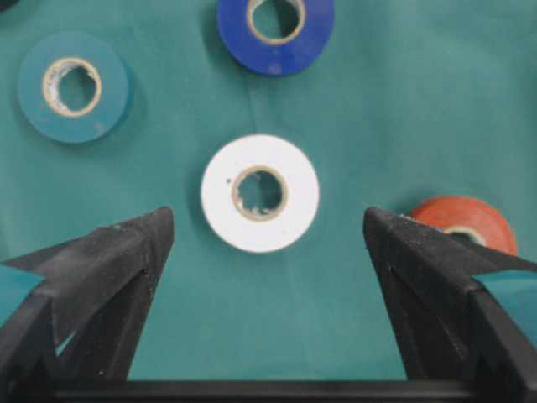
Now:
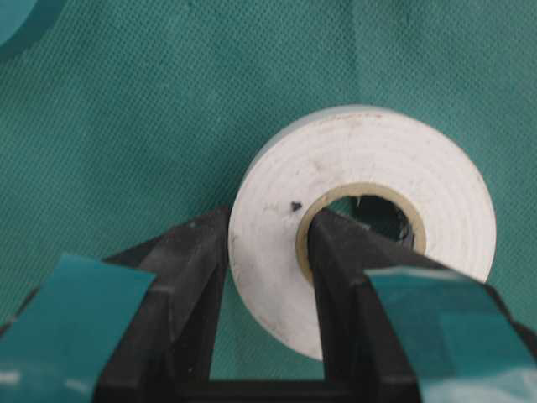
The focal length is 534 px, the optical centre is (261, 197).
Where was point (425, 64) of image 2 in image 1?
[284, 116]
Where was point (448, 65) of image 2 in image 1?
[294, 116]
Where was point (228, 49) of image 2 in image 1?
[198, 116]
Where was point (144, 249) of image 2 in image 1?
on the gripper
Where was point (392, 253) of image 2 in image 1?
on the gripper
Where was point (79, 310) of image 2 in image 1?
on the gripper
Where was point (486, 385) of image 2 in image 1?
on the gripper
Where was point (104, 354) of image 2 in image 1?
on the gripper
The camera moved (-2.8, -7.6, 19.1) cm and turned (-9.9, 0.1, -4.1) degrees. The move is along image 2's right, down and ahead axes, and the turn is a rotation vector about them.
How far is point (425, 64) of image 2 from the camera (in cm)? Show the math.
In image 1: (284, 116)
Lens distortion: small
Corrected for the turn = (284, 116) rotated by (9.9, -0.1, 4.1) degrees = (293, 20)
Disparity in x = 293 − 425 = -132 px
Pixels from centre = 293 − 261 = 32 px
Depth = (focal length × move right − pixels from centre × move ahead) / disparity = (534 × (-2.8) − 32 × 19.1) / (-132) = (-1495.2 − 611.2) / (-132) = -2106.4 / (-132) = 16.0 cm
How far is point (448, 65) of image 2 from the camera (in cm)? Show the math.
In image 1: (294, 116)
Lens distortion: small
Corrected for the turn = (294, 116) rotated by (9.9, -0.1, 4.1) degrees = (304, 21)
Disparity in x = 304 − 448 = -144 px
Pixels from centre = 304 − 261 = 43 px
Depth = (focal length × move right − pixels from centre × move ahead) / disparity = (534 × (-2.8) − 43 × 19.1) / (-144) = (-1495.2 − 821.3) / (-144) = -2316.5 / (-144) = 16.1 cm
